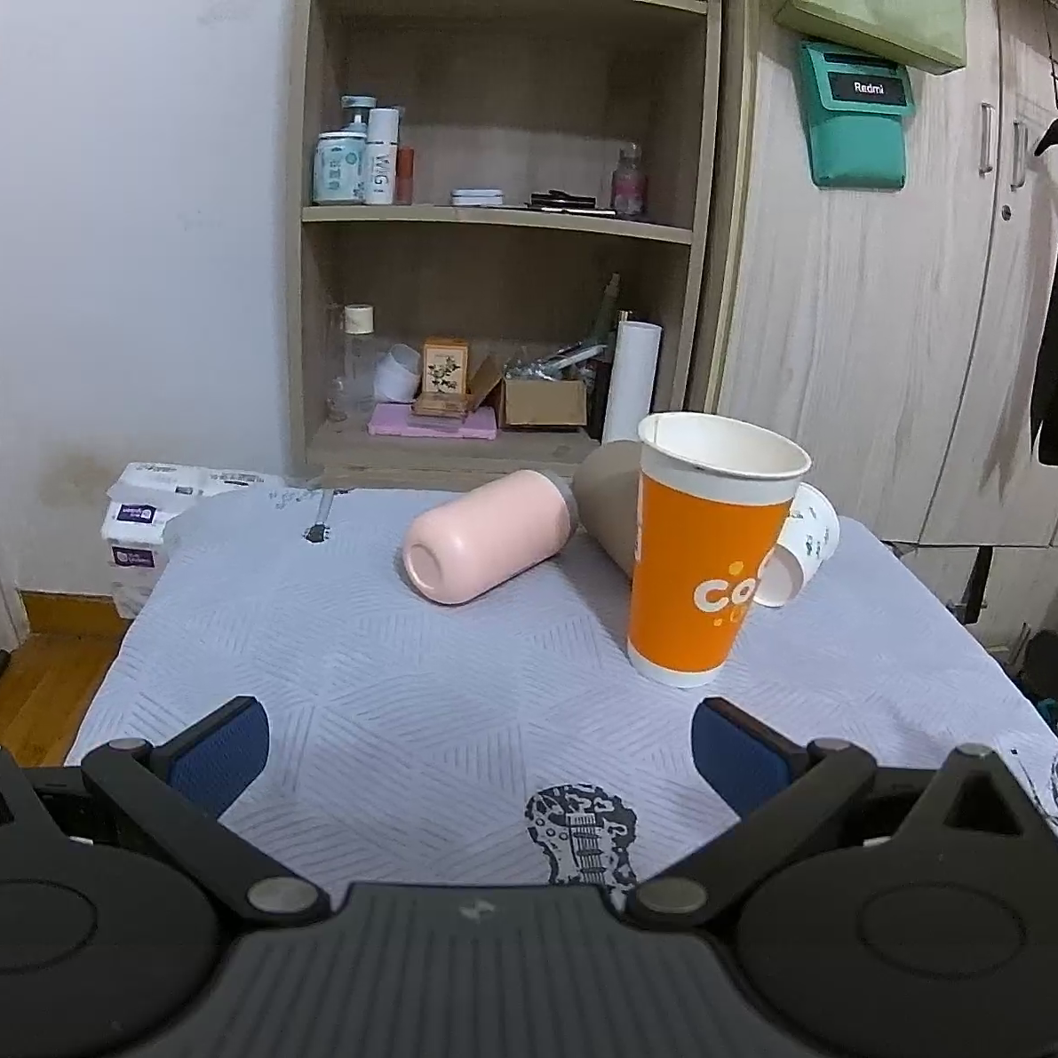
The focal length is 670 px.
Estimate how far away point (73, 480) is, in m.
1.20
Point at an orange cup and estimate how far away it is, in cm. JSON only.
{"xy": [719, 482], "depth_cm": 28.2}
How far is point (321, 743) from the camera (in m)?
0.30
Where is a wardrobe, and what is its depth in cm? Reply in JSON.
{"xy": [881, 334], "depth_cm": 67.6}
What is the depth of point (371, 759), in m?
0.29
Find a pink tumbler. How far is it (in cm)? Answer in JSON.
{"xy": [472, 543], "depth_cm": 38.5}
